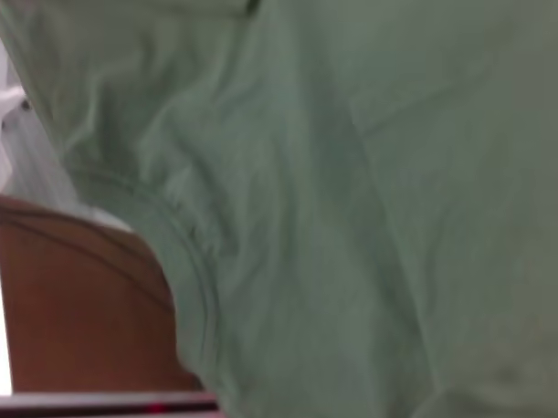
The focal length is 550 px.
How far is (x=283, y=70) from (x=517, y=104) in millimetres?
135

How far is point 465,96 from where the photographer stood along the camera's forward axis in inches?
9.86

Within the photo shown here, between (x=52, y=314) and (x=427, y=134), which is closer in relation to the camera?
(x=427, y=134)

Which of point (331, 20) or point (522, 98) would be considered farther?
point (331, 20)

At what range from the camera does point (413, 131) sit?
0.265 metres

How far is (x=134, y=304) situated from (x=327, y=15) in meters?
0.973

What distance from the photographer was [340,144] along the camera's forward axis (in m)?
0.292

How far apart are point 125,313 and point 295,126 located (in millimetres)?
909

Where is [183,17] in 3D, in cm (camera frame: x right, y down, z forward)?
(-6.5, -13.1, 38.3)

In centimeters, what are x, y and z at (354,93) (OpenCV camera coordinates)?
(3.9, -6.0, 28.8)

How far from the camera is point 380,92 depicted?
27.8 cm

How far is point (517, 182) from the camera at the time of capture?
0.231m

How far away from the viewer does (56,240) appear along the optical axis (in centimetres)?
124.9

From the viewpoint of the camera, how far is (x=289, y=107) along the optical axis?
314mm

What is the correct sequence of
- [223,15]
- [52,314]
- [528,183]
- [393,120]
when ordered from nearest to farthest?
[528,183] < [393,120] < [223,15] < [52,314]

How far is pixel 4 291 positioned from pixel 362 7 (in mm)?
959

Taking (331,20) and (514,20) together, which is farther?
(331,20)

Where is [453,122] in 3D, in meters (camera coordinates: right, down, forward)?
(0.080, -0.039, 0.253)

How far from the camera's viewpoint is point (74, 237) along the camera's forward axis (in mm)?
1284

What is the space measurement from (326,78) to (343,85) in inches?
0.49

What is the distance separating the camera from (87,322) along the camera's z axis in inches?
41.56

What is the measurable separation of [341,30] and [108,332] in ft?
2.968

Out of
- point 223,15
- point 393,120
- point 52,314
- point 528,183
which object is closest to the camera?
point 528,183
